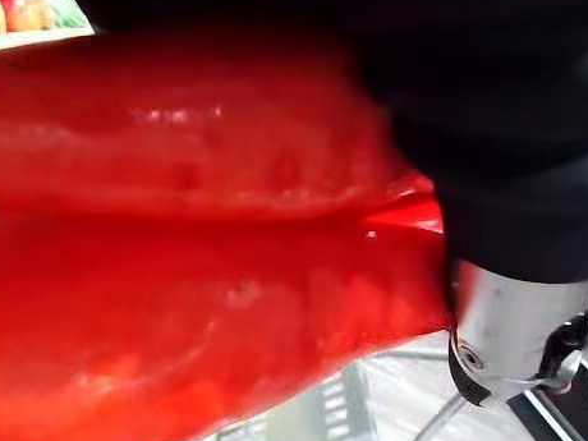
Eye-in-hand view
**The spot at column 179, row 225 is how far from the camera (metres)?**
Looks like 0.094 metres.

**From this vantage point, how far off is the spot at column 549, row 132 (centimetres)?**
6.7 centimetres or so.

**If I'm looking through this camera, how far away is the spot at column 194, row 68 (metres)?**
Roughly 0.084 metres from the viewpoint.

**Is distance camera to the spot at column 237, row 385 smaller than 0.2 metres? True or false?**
True.

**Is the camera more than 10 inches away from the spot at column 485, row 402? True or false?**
False.

